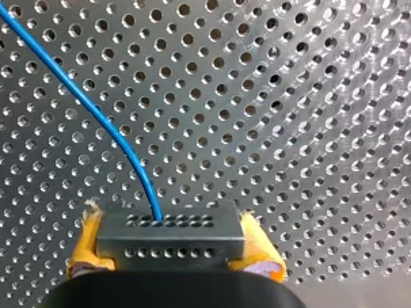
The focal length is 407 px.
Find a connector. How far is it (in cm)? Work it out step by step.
Pixel: (171, 227)
Edge pixels: (97, 243), (241, 234)
Apparent size = √((241 − 97)² + (243 − 234)²) = 144 px
Physical size ≈ 4.3 cm
Distance from the camera = focal length × physical size ÷ apparent size = 407 × 4.3 ÷ 144 = 12.2 cm
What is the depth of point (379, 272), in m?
0.375
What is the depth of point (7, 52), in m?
0.309
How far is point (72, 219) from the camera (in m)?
0.368
